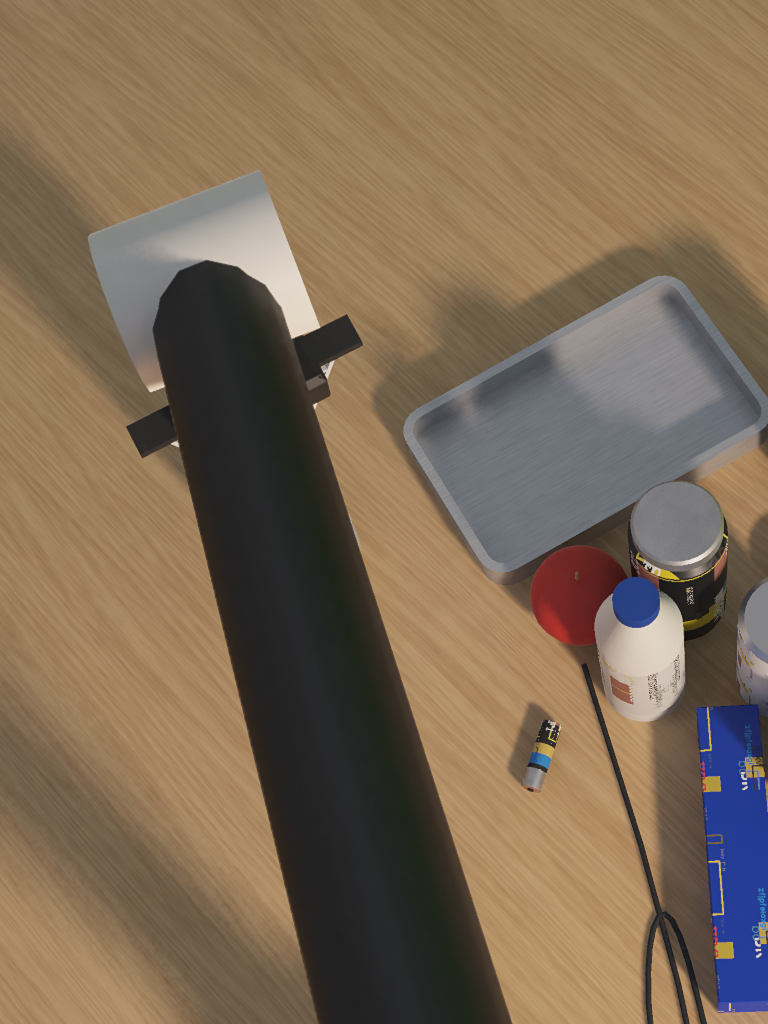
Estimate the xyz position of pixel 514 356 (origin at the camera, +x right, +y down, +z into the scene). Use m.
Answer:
(0.099, -0.118, 1.485)

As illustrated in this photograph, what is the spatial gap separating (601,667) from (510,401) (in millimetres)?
255

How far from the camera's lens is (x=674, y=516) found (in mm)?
1284

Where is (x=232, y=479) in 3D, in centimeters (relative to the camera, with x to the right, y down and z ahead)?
(-5.9, -1.3, 76.9)

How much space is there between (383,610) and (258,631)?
2.408 feet

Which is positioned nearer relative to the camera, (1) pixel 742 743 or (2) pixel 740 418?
(1) pixel 742 743

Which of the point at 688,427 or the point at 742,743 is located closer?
the point at 742,743

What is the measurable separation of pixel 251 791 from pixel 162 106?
607mm

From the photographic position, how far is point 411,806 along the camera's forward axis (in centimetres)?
65.5

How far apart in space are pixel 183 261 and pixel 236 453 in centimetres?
12.8

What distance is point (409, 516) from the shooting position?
4.840 ft

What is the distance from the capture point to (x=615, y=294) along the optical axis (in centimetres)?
152.3

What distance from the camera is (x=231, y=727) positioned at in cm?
143.0

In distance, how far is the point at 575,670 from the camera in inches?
55.41

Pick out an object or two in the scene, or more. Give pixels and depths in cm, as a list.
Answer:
- jar [682, 551]: 127.3 cm
- bottle [641, 650]: 126.7 cm

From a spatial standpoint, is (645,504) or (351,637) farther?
(645,504)

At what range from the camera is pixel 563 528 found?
57.04 inches

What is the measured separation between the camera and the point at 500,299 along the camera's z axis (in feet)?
5.04
